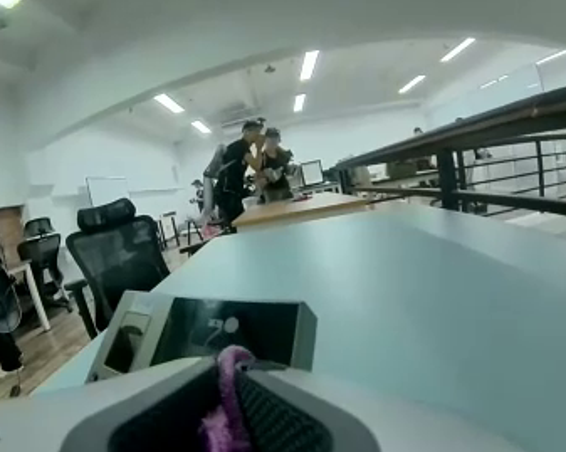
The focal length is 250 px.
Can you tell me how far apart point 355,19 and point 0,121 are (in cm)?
427.1

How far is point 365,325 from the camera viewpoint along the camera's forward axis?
0.28 meters

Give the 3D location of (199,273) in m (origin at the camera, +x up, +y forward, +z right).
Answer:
(-0.111, 0.558, -0.193)

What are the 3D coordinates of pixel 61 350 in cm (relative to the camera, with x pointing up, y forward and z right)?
(-104.5, 142.7, -176.0)

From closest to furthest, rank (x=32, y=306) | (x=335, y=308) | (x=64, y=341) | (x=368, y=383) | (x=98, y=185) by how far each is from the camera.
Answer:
(x=368, y=383) < (x=335, y=308) < (x=64, y=341) < (x=32, y=306) < (x=98, y=185)

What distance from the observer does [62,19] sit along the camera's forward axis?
163.2cm

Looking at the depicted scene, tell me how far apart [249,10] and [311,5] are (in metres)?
0.60

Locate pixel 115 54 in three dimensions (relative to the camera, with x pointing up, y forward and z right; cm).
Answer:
(191.3, 204.3, -171.5)

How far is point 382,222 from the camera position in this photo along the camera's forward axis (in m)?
0.76

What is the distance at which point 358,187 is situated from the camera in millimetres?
2261

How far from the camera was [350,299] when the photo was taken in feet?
1.13

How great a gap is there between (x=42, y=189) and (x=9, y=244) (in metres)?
0.94

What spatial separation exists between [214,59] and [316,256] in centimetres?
239.8

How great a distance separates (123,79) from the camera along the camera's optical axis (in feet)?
6.92

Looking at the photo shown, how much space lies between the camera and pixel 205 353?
12.8 centimetres

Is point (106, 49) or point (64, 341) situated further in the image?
point (106, 49)

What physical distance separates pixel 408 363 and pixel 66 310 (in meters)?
3.48

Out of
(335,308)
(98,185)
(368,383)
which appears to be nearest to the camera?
(368,383)

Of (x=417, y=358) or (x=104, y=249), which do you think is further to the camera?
(x=104, y=249)

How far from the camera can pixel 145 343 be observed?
0.14 metres

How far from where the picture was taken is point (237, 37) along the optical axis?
2.09 m

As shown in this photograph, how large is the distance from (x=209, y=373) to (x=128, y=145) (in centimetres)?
593.9

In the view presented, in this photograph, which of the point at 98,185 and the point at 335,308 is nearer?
the point at 335,308
